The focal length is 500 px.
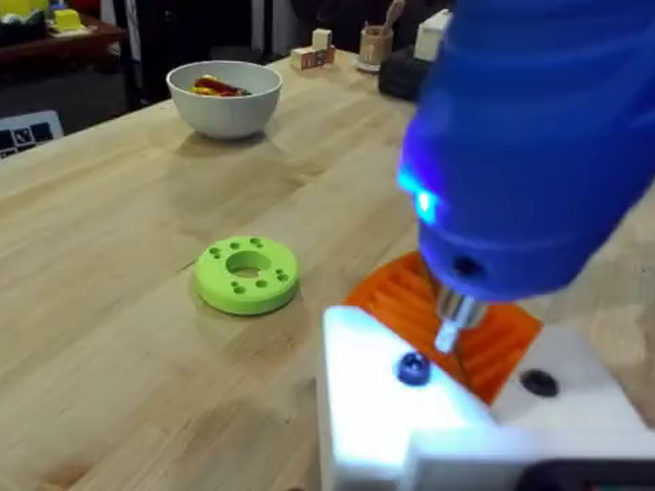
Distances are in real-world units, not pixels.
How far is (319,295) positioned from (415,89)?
1.709ft

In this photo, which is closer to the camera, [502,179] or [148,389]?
[502,179]

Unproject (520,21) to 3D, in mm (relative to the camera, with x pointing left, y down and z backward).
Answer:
(-35, -41, -94)

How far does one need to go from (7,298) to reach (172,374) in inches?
6.49

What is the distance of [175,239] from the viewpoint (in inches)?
18.76

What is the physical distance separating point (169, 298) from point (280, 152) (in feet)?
0.99

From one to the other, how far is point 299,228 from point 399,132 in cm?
29.8

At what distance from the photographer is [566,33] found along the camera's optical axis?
0.299ft

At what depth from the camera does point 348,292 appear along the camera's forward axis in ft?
1.43

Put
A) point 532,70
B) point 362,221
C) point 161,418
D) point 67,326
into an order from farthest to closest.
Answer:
point 362,221 > point 67,326 > point 161,418 > point 532,70

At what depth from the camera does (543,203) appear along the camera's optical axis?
10.7 cm

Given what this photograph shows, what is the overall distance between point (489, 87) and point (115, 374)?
0.33 meters

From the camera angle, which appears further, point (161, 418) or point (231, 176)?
point (231, 176)

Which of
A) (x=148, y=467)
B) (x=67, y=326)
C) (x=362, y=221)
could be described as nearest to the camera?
(x=148, y=467)

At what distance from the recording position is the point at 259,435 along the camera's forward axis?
31.5 centimetres

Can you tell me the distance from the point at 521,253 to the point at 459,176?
0.080 ft

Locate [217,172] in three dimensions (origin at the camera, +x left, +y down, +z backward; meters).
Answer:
(0.132, -0.088, -0.591)

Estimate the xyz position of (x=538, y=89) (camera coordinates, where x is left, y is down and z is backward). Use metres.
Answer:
(-0.039, -0.029, -0.096)

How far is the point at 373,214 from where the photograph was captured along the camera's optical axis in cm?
54.3

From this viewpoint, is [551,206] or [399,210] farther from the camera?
[399,210]

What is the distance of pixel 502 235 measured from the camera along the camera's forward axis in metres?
0.12

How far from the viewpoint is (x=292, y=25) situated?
8.505 ft

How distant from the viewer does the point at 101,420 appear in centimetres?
31.2
